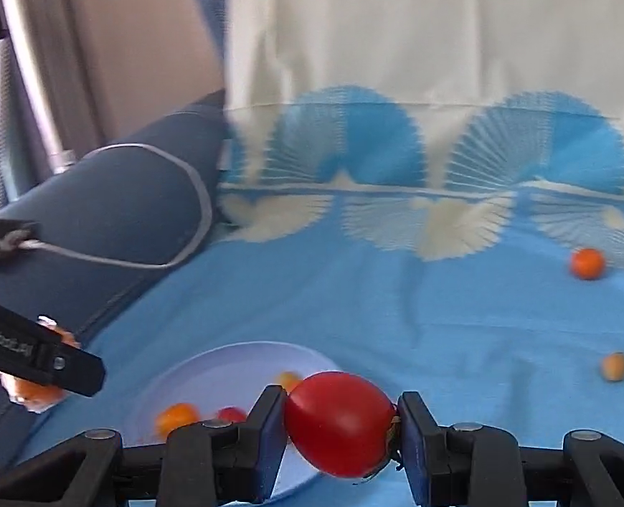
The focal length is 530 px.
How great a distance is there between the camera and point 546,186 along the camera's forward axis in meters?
0.676

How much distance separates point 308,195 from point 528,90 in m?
0.372

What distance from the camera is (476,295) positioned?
580 millimetres

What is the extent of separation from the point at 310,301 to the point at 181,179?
0.280 metres

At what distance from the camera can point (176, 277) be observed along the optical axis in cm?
69.9

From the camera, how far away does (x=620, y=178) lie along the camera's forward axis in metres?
0.621

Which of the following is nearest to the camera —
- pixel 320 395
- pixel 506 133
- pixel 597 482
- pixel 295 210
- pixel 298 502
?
pixel 597 482

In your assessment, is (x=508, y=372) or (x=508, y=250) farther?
(x=508, y=250)

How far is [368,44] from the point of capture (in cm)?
74.6

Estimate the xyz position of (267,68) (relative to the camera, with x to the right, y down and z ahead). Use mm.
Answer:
(-71, -287, 802)

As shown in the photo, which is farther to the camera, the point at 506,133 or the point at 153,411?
the point at 506,133

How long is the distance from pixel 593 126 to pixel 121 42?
0.998m

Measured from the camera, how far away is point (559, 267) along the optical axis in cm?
59.3

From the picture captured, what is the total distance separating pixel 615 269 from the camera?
563 mm

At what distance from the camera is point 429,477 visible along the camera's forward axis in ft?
0.296

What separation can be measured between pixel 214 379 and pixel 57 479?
17.52 inches

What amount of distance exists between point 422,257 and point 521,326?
0.570 feet

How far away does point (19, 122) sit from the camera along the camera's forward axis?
3.157 ft

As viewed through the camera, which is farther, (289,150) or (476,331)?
(289,150)

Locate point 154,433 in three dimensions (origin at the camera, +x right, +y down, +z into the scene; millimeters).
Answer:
(-143, 160, 450)

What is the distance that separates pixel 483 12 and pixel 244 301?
50.6 cm

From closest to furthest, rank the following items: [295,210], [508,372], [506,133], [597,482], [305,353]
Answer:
[597,482] < [508,372] < [305,353] < [506,133] < [295,210]

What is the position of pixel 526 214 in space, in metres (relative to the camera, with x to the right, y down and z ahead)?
(0.284, -0.055, 0.677)
